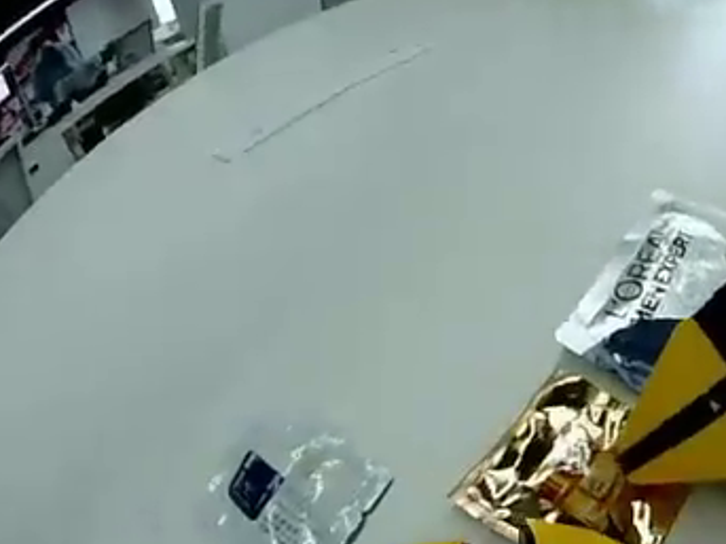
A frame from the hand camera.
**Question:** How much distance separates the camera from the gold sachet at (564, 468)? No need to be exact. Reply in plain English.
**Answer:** It's roughly 12 centimetres from the lens.

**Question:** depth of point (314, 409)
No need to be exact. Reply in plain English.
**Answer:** Approximately 17 centimetres.

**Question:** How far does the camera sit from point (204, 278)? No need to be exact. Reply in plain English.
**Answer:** I'd say 27 centimetres.

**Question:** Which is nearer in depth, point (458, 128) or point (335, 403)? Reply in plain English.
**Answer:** That's point (335, 403).

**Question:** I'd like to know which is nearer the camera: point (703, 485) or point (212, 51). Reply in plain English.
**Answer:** It's point (703, 485).

